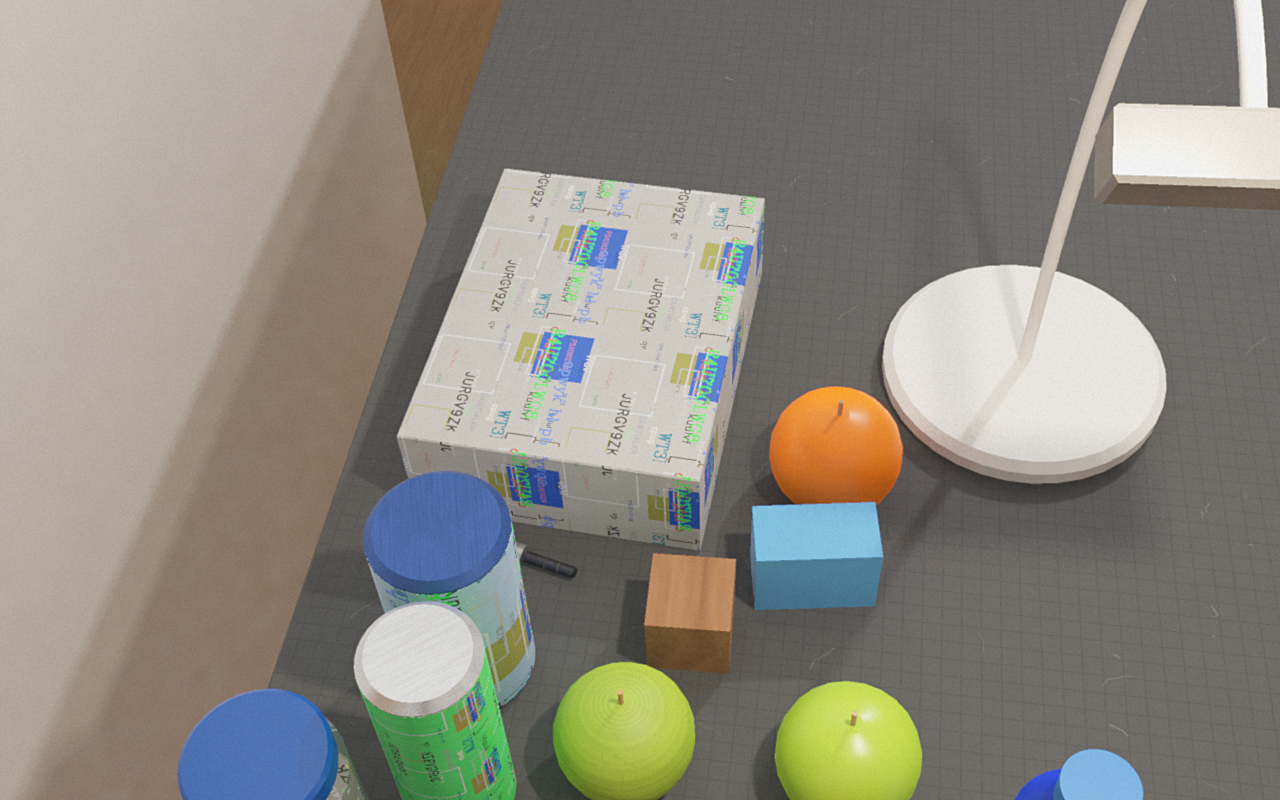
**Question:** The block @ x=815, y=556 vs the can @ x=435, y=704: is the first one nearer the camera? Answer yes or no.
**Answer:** No

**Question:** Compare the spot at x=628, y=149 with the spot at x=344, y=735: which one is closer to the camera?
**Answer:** The spot at x=344, y=735

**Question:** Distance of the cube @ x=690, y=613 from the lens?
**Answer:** About 69.9 cm

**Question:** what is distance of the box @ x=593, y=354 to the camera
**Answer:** About 77.8 cm

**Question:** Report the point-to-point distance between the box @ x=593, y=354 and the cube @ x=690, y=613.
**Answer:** About 15.8 cm

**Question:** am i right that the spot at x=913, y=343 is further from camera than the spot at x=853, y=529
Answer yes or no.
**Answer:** Yes

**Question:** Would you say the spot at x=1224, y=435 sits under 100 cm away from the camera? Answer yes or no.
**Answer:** Yes

